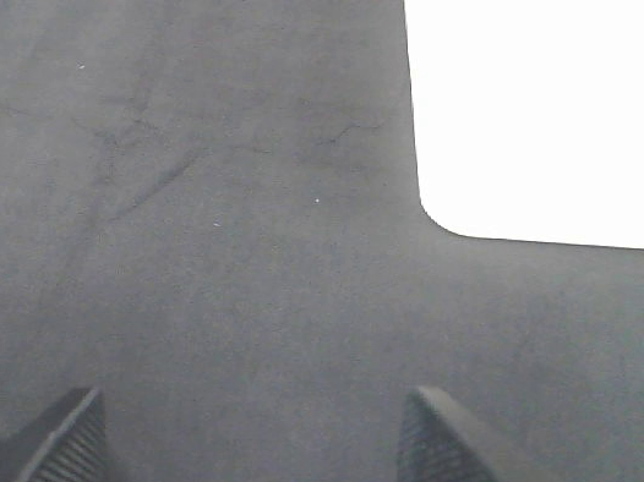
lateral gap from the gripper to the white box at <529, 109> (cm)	right 21.8
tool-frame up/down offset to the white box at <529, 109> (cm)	up 2.1
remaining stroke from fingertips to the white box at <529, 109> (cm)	37.7
